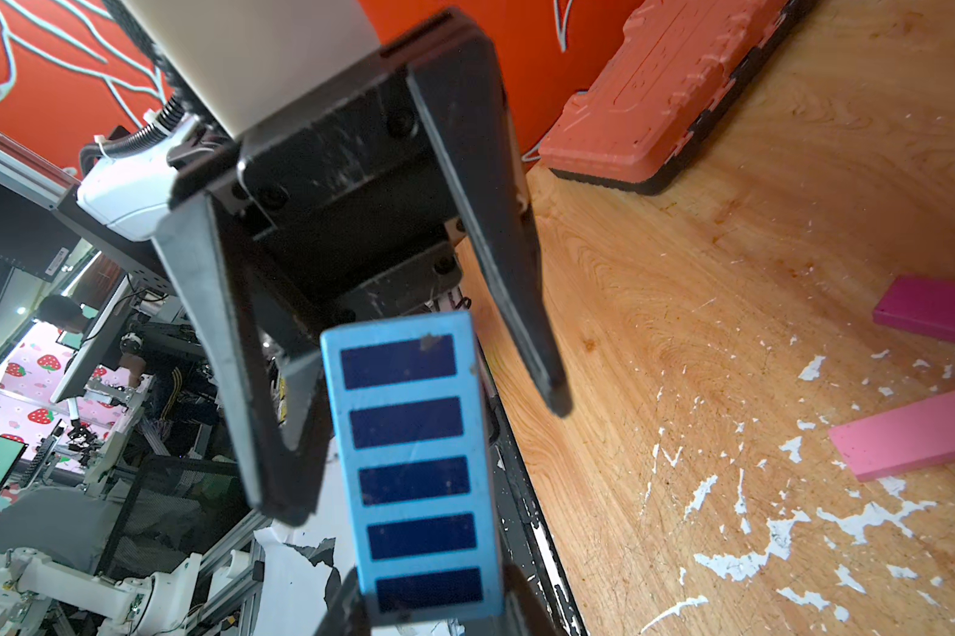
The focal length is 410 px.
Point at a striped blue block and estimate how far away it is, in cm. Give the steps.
Pixel: (413, 466)
Opposite edges: (395, 319), (435, 619)
Size in the image = √((435 - 395)² + (619 - 319)²) = 303 px
Real size ≈ 5.8 cm
Depth = focal length × real size / size in the image = 410 × 5.8 / 303 = 7.8 cm
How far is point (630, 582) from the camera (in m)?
0.31
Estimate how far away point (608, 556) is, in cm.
32.4
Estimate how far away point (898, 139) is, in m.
0.30
